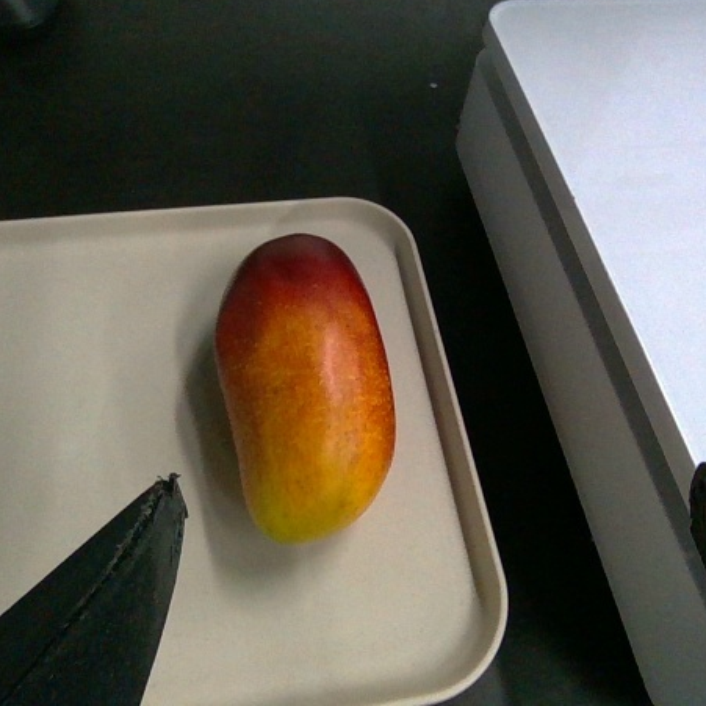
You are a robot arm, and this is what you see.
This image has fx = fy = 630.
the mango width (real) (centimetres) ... 5.7
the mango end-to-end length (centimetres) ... 10.9
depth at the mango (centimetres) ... 21.0
